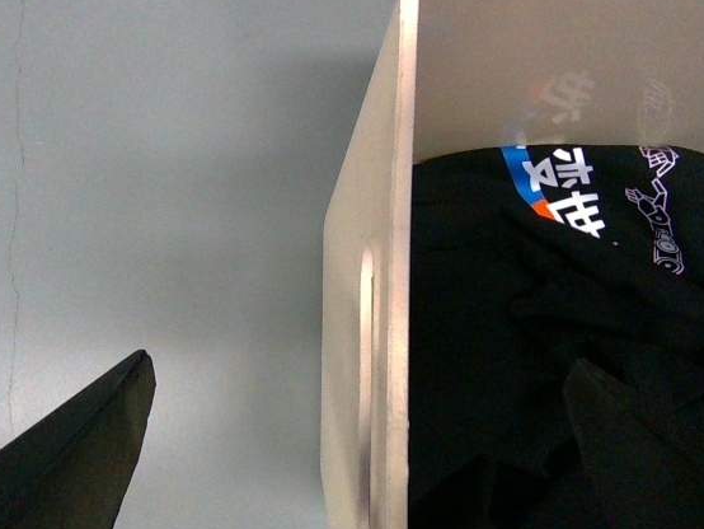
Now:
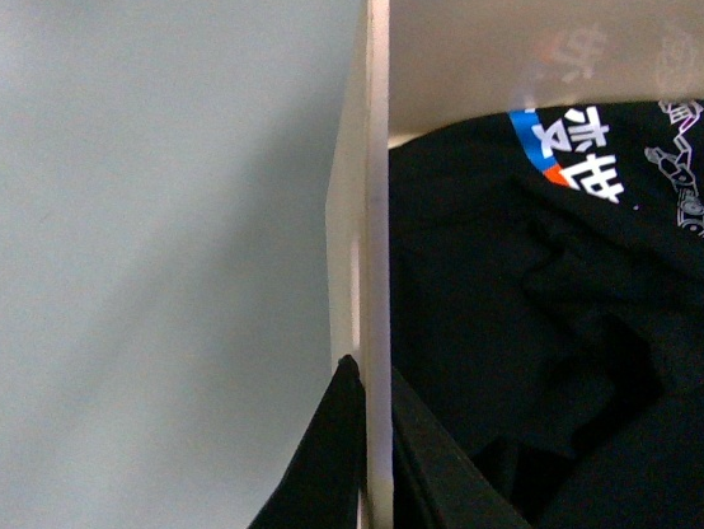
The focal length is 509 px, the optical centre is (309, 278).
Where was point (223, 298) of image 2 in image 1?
[200, 283]
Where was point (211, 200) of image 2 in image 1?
[187, 163]
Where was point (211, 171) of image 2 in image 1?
[187, 127]
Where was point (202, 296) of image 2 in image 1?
[175, 281]
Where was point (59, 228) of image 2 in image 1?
out of view
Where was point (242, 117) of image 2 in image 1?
[225, 62]
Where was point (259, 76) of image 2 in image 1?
[247, 12]
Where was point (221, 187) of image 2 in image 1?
[199, 148]
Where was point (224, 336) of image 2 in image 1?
[201, 329]
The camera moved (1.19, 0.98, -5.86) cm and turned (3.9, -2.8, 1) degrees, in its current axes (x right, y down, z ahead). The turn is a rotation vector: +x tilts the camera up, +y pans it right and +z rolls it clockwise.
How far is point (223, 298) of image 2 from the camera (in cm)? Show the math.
In image 1: (200, 283)
Lens distortion: small
Corrected for the turn = (200, 283) rotated by (-3.9, 2.8, -1) degrees = (226, 319)
Parallax in y = 319 - 298 = 21 px
Pixels from centre = 319 - 278 = 41 px
Depth = (focal length * move down - pixels from centre * move ahead) / parallax = (509 * 0.98 - 41 * (-5.86)) / 21 = (498.82 - (-240.26)) / 21 = 739.08 / 21 = 35.2 cm
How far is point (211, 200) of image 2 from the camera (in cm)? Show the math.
In image 1: (187, 163)
Lens distortion: small
Corrected for the turn = (187, 163) rotated by (-3.9, 2.8, -1) degrees = (213, 202)
Parallax in x = 213 - 211 = 2 px, too small to triangulate
Depth ~ 36.7 cm
